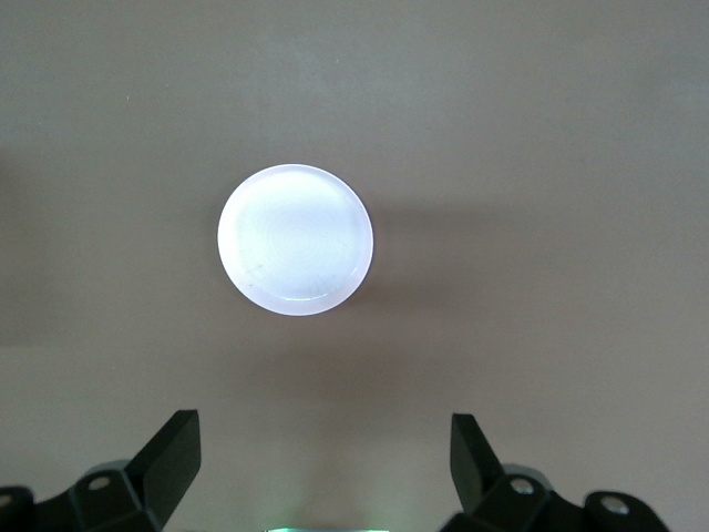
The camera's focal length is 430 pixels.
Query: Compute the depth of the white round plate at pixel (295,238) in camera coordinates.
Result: 52.6 centimeters.
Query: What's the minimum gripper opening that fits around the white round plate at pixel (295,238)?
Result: 18.7 centimeters.
